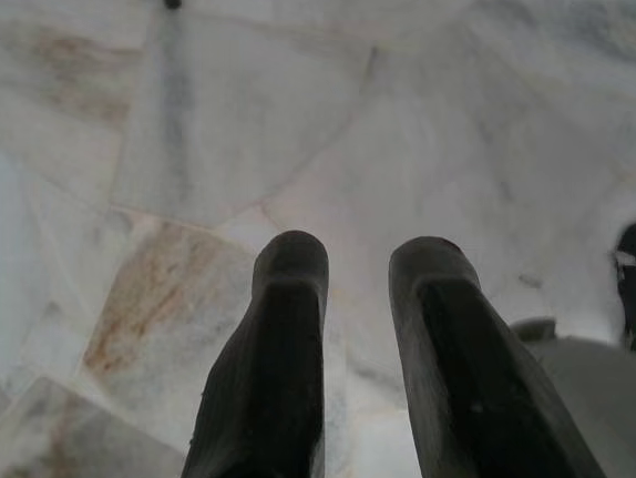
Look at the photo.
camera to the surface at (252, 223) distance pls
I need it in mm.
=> 660 mm.
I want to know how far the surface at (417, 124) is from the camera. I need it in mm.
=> 623 mm.
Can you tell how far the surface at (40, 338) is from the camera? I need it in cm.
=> 71.5 cm.
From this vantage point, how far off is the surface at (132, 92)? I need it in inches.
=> 27.3 in.
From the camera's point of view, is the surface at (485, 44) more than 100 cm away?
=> No.
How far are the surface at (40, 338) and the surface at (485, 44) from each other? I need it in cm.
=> 79.4 cm.
